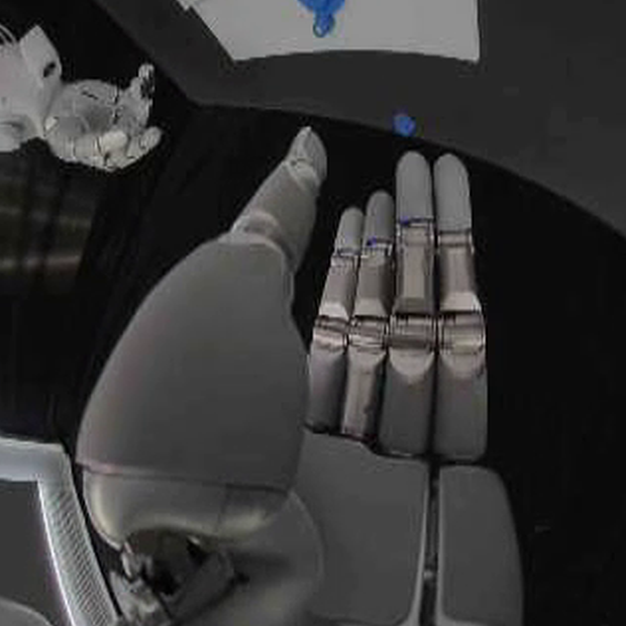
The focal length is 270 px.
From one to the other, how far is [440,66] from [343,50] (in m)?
0.117

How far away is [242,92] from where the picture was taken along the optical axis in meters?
0.468

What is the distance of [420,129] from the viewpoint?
1.012 ft

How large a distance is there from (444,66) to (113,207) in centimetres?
124.1

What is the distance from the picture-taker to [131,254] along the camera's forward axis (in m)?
1.048

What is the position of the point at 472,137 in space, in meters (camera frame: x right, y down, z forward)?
(0.193, -0.158, 0.263)

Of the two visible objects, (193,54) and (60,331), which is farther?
(60,331)

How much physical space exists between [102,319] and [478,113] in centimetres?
147.0

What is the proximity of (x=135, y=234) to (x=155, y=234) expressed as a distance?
16.1 cm

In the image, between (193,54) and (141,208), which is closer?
(193,54)

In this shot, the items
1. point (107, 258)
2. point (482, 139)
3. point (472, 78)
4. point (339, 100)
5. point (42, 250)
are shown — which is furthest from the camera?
point (107, 258)

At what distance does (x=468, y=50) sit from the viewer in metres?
0.168

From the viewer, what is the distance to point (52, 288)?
810 millimetres

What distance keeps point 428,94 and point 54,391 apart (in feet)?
5.460

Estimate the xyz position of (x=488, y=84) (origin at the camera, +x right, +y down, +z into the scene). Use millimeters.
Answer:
(171, -164, 189)

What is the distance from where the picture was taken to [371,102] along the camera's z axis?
1.037 ft

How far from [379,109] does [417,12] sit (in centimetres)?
16.0

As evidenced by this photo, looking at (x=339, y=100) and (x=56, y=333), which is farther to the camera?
(x=56, y=333)

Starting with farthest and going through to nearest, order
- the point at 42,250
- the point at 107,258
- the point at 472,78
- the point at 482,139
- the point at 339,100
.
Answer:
1. the point at 107,258
2. the point at 42,250
3. the point at 339,100
4. the point at 482,139
5. the point at 472,78

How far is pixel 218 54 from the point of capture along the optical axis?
37.4 cm

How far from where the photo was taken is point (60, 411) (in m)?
1.007

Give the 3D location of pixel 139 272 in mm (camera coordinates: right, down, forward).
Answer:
(-745, -127, 1010)

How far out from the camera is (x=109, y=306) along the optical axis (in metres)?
1.058
